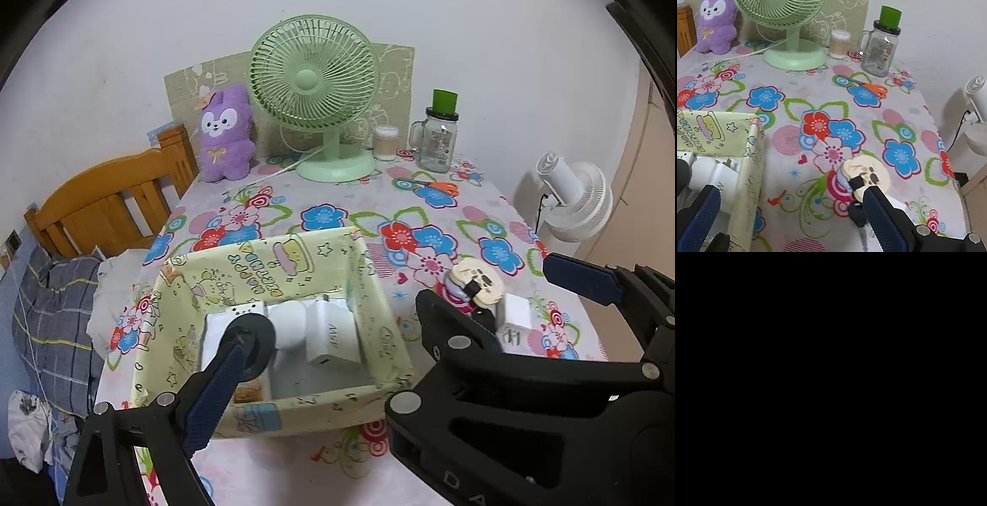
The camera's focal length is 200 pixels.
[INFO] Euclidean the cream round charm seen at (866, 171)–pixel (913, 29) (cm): 51.8
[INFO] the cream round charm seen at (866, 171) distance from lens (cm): 29.2
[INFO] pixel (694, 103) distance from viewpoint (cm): 34.4
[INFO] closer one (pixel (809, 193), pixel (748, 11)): pixel (809, 193)
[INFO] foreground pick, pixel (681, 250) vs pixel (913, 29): pixel (681, 250)
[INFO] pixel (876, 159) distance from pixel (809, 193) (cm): 13.2
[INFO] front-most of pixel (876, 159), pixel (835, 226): pixel (835, 226)
